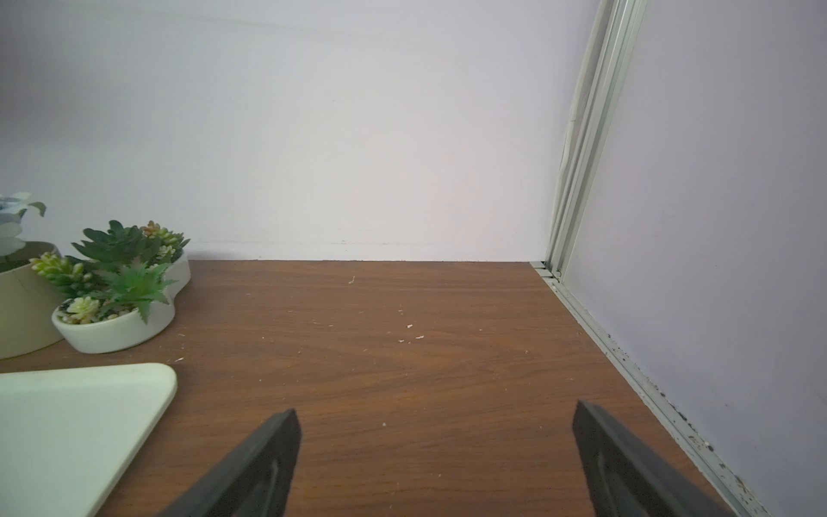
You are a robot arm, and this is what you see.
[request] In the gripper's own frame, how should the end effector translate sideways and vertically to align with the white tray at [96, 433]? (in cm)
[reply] 25.3 centimetres to the left / 11.9 centimetres down
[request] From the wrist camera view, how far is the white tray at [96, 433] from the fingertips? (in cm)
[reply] ~29.0 centimetres
